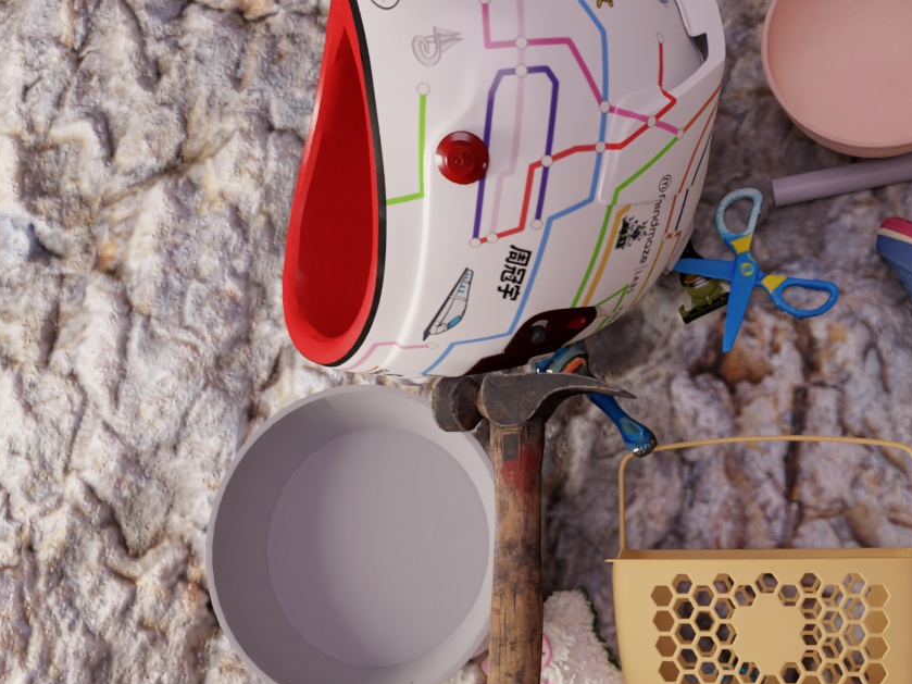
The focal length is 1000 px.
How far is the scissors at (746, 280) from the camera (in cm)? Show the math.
Edge pixels: (725, 195), (823, 313)
True size across the view ≈ 10.4 cm
Size in the image = sqrt((823 - 725)^2 + (313 - 195)^2) = 153 px
Distance from the camera = focal length * true size / size in the image = 1000 * 10.4 / 153 = 68.0 cm
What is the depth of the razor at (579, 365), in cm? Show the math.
Edge pixels: (551, 355), (657, 445)
True size across the view ≈ 9.2 cm
Size in the image = sqrt((657 - 551)^2 + (445 - 355)^2) = 139 px
Distance from the camera = focal length * true size / size in the image = 1000 * 9.2 / 139 = 66.2 cm
